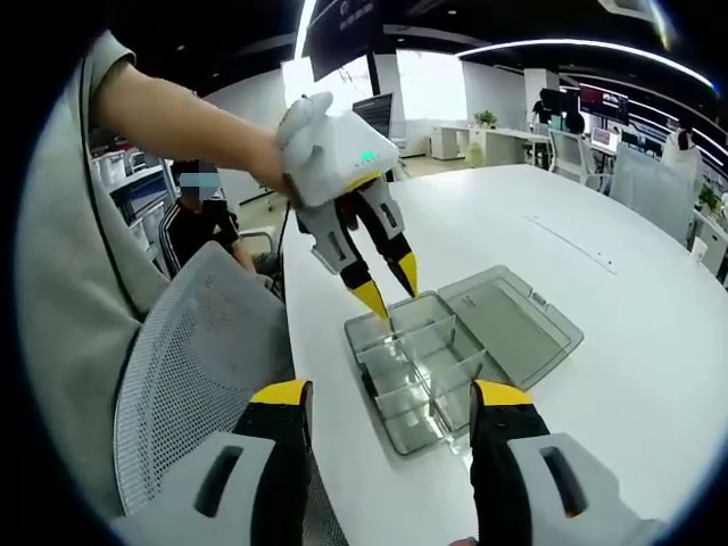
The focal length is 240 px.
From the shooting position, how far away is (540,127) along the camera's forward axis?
9.564ft

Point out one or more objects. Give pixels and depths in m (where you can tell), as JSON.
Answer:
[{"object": "lid", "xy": [514, 324], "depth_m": 0.273}, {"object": "seated person", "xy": [203, 222], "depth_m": 0.818}, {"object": "box", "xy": [415, 366], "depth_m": 0.260}, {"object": "grey mesh chair", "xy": [193, 375]}]

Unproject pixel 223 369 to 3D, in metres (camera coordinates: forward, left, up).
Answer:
(0.216, 0.180, -0.105)

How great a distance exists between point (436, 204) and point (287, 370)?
1.804 ft

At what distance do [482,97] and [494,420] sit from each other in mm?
5966

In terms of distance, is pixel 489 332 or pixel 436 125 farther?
pixel 436 125

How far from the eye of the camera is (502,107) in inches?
158.77

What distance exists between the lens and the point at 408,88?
3.56 metres

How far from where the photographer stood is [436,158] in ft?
14.45

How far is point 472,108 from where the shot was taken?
399.9cm

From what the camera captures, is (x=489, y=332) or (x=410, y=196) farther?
(x=410, y=196)

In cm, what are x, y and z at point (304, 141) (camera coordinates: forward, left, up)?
(12.0, 4.5, 8.0)

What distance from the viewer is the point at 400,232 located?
0.759 feet

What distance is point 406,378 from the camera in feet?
0.82

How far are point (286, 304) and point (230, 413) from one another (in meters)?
0.22

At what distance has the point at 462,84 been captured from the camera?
3.64 meters

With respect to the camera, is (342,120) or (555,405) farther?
(555,405)
